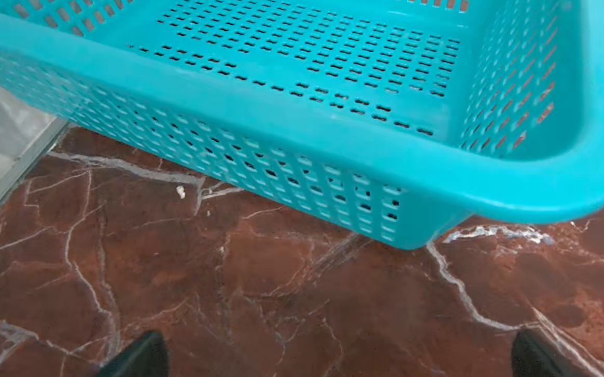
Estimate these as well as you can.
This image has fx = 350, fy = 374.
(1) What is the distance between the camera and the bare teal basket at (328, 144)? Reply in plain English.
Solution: Estimated at 8.1 centimetres.
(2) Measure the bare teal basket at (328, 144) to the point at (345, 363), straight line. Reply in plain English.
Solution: About 10.8 centimetres.
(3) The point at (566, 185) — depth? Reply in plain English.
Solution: The depth is 6.9 centimetres.
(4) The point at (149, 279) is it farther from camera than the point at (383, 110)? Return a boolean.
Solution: False
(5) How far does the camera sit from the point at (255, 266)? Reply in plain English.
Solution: That's 18.2 centimetres.
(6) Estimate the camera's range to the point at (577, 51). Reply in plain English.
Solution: It's about 9.5 centimetres away.
